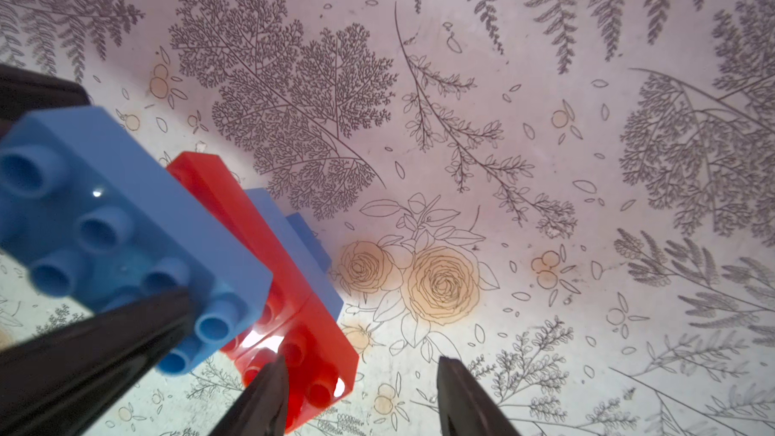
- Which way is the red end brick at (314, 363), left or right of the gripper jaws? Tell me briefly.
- Left for the red end brick at (314, 363).
